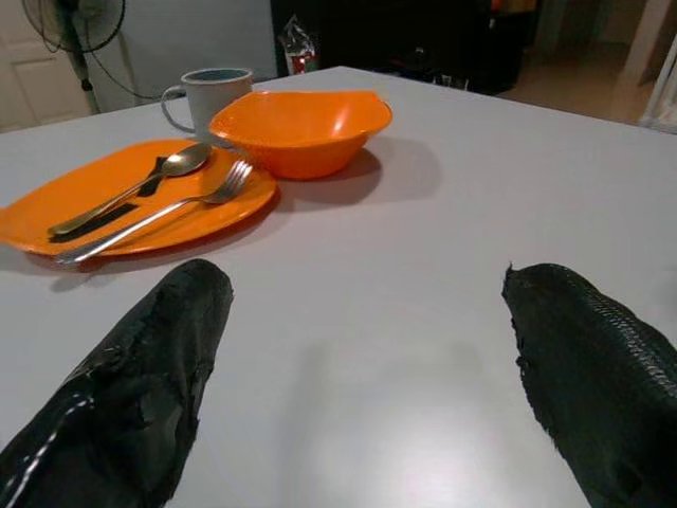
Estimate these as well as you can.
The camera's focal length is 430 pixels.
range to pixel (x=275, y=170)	0.43 m
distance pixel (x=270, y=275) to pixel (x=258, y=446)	0.13 m
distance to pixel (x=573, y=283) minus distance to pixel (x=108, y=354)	0.02 m
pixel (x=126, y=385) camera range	0.06 m
